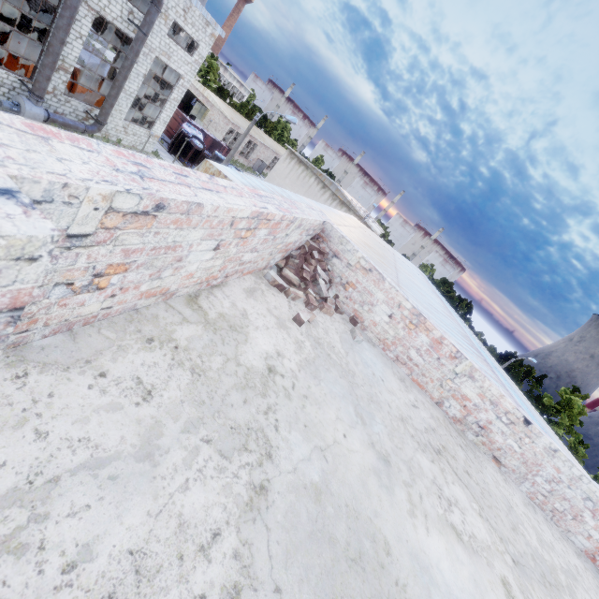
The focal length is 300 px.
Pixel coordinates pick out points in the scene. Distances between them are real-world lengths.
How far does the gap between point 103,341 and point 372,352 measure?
3393 millimetres

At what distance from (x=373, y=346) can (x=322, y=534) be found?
3027mm

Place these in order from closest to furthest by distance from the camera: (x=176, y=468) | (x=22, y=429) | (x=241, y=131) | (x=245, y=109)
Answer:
(x=22, y=429) < (x=176, y=468) < (x=241, y=131) < (x=245, y=109)

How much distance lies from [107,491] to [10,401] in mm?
474

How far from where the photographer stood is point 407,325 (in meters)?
4.34

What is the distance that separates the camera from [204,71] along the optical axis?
54469mm

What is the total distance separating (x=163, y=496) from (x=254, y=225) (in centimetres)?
165

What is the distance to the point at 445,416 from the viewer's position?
436 cm

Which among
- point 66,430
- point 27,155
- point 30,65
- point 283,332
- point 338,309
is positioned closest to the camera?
point 27,155

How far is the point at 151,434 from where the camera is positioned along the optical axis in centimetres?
133

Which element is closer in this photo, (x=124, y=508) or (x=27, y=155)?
(x=27, y=155)

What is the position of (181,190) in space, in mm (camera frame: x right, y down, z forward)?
(-533, -491, 1348)

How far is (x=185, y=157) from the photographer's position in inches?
1213

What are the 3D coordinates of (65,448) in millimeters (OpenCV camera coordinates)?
(-847, 539, 1082)

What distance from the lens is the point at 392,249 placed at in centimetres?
2192

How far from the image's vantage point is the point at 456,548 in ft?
7.50

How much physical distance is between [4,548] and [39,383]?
21.0 inches

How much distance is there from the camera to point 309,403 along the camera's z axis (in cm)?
230

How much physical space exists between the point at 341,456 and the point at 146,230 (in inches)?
74.4

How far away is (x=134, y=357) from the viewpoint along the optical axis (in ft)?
5.05

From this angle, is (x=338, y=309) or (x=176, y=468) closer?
(x=176, y=468)

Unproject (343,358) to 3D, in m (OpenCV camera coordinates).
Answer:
(0.48, 0.66, 3.32)

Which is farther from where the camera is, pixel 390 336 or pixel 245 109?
pixel 245 109
